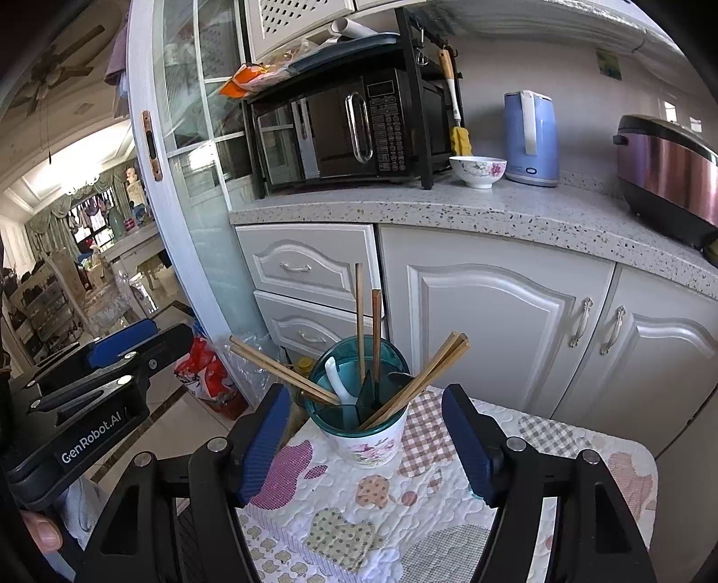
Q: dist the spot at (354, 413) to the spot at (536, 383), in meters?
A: About 0.421 meters.
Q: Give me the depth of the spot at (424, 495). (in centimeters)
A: The spot at (424, 495) sits about 29.1 centimeters away.
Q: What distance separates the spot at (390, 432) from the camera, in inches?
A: Roughly 10.9 inches.
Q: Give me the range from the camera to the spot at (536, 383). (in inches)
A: Roughly 19.9 inches.
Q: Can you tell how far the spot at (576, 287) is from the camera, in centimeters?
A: Somewhere near 35.4 centimeters.
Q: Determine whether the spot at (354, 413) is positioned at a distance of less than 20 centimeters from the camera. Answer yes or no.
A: no
